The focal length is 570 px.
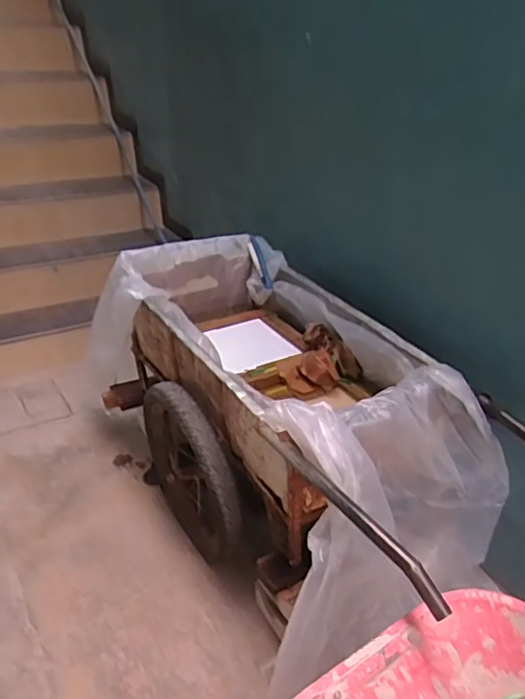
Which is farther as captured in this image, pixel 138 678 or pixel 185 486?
pixel 185 486

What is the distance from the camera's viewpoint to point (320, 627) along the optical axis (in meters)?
1.142

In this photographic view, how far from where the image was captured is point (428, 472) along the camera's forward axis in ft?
4.556

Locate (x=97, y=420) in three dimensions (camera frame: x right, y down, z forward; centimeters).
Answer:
(-67.2, 31.7, 248.6)

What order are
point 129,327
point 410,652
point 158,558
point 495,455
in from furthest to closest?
point 129,327
point 158,558
point 495,455
point 410,652

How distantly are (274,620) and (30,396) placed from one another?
5.121ft

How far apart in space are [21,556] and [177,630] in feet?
1.929

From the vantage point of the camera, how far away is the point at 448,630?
0.975 metres

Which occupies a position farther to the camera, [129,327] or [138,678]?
[129,327]

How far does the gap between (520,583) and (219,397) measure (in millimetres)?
1052

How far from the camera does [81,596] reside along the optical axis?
5.400 ft

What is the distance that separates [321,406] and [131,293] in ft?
2.721

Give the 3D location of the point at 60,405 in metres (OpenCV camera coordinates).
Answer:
(-0.838, 0.262, 2.571)

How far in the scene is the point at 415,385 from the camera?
1408mm

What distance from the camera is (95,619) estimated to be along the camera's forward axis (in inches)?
62.65

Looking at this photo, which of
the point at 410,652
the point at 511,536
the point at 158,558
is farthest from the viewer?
the point at 158,558

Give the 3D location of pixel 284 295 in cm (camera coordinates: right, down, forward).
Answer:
(8.6, -16.7, 205.7)

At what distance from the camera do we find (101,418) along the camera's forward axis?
2.493 meters

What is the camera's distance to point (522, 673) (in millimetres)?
948

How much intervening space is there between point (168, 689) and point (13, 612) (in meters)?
0.527

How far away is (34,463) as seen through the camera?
2.198 metres

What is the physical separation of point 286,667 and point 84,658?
652 mm
